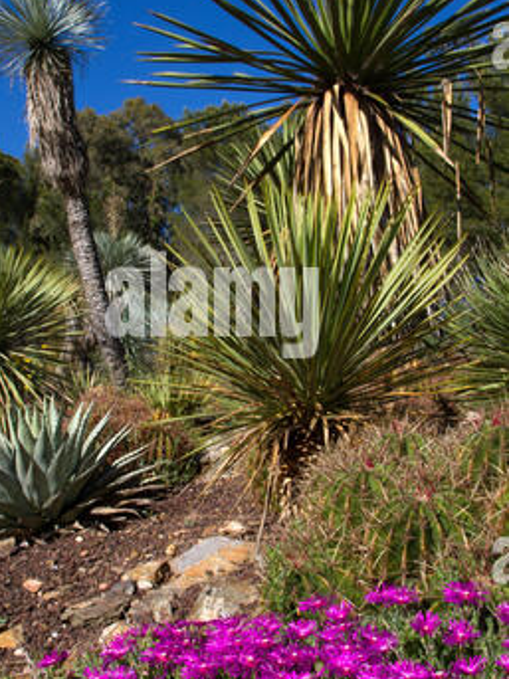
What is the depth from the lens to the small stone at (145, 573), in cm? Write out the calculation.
Opposite edges: (121, 581), (170, 570)
Actual span across the view: about 28.5 cm
Span in the image = sqrt((170 - 121)^2 + (581 - 570)^2) = 50 px
Focal length: about 780 px
Depth = focal length * actual span / span in the image = 780 * 28.5 / 50 = 444.6 cm
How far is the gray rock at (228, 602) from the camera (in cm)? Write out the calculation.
Opposite edges: (193, 608), (258, 597)
Actual span across the view: about 29.8 cm
Span in the image = sqrt((258 - 193)^2 + (608 - 597)^2) = 66 px
Depth = focal length * actual span / span in the image = 780 * 29.8 / 66 = 352.2 cm
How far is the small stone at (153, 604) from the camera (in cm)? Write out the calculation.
Opposite edges: (125, 614), (174, 614)
Actual span across the view: about 24.1 cm
Span in the image = 174 - 125 = 49 px
Depth = focal length * actual span / span in the image = 780 * 24.1 / 49 = 383.6 cm
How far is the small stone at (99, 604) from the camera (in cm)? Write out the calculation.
Opposite edges: (64, 621), (135, 585)
Actual span across the view: about 41.7 cm
Span in the image = sqrt((135 - 64)^2 + (621 - 585)^2) = 80 px
Depth = focal length * actual span / span in the image = 780 * 41.7 / 80 = 406.6 cm
